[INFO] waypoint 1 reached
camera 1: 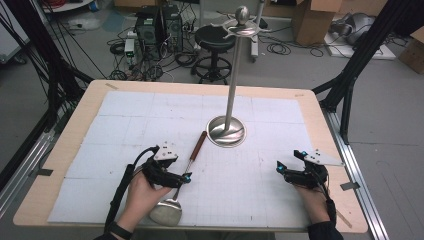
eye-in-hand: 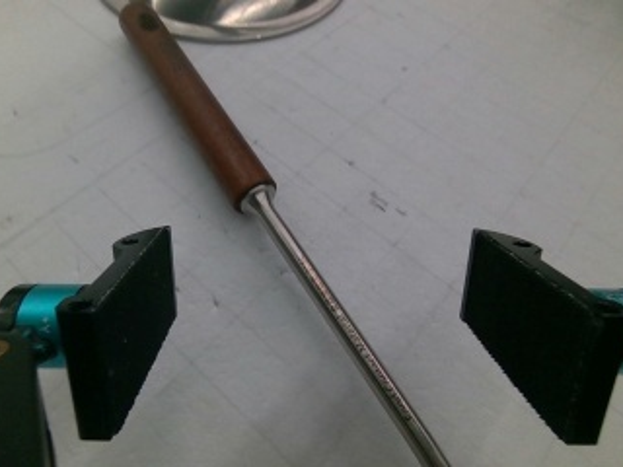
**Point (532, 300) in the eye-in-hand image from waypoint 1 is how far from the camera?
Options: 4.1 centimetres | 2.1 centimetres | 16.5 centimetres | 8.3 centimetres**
8.3 centimetres

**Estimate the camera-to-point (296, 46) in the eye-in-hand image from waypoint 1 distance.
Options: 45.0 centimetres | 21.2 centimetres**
21.2 centimetres

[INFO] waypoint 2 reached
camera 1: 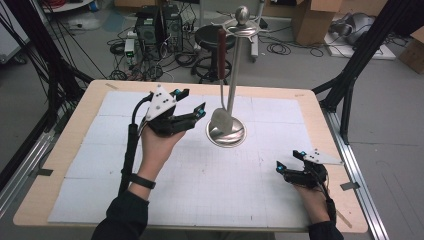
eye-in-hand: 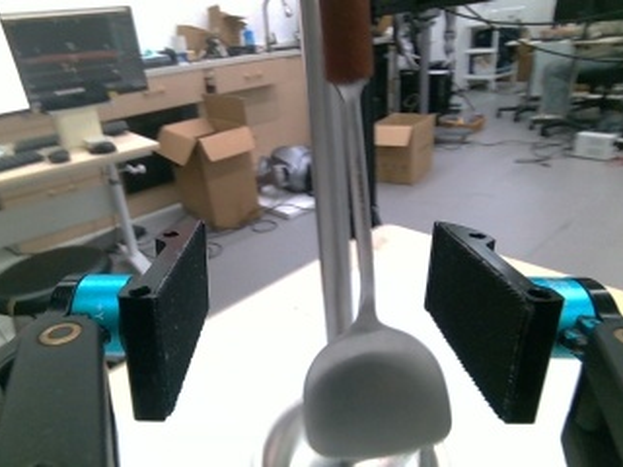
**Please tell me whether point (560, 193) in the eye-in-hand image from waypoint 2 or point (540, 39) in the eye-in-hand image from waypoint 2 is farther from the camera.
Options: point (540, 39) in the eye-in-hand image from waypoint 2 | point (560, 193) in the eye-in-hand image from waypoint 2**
point (540, 39) in the eye-in-hand image from waypoint 2

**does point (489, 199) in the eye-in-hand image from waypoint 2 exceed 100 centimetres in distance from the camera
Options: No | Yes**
Yes

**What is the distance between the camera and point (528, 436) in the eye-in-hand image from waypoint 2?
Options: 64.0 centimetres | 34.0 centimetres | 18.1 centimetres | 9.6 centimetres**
34.0 centimetres

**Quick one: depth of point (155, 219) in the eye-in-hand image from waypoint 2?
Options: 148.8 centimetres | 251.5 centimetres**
251.5 centimetres

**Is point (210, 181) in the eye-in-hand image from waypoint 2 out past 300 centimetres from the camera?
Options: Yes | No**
No

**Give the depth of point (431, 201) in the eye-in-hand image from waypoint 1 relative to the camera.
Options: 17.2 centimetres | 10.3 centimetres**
17.2 centimetres

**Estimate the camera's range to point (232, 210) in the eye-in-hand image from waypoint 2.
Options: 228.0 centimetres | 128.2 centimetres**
228.0 centimetres

